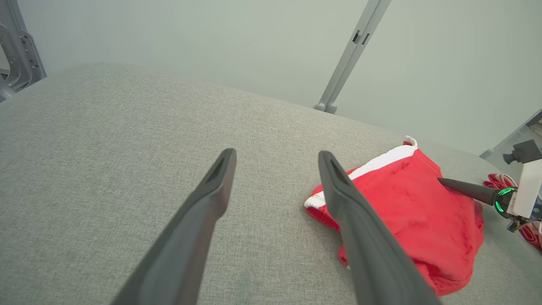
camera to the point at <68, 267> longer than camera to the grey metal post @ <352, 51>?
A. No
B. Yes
A
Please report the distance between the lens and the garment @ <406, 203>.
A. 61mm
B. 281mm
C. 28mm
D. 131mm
B
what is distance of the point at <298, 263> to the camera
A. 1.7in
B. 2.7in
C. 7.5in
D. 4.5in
C
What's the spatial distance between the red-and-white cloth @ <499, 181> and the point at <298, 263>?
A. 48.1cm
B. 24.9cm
A
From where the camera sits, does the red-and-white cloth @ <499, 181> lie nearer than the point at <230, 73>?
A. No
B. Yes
B
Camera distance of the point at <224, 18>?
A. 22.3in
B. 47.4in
A
